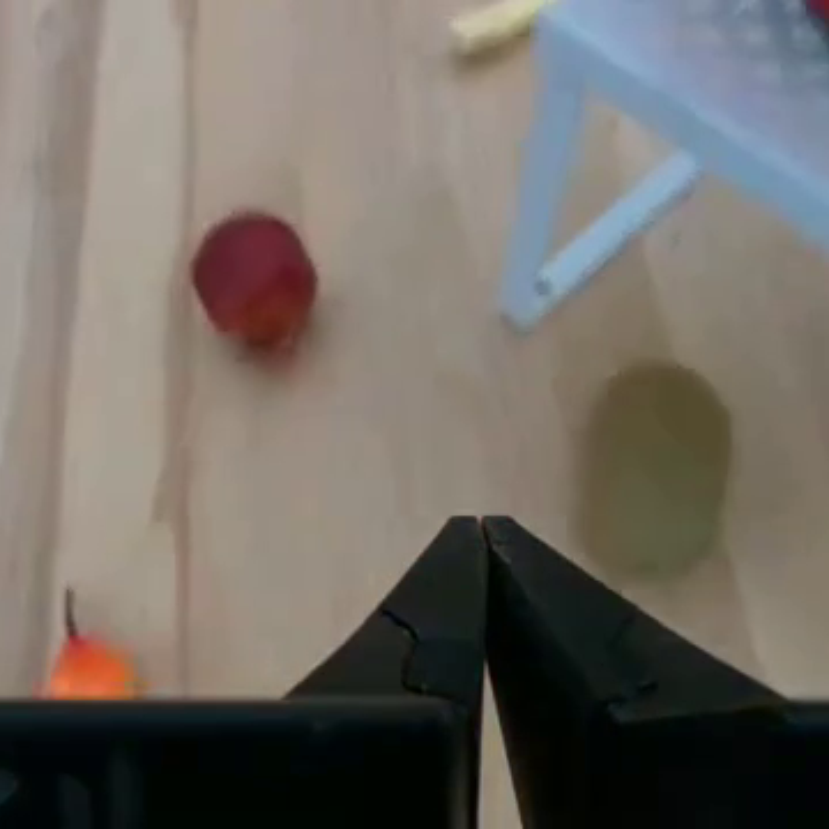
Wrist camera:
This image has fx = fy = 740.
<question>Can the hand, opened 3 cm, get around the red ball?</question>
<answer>No.</answer>
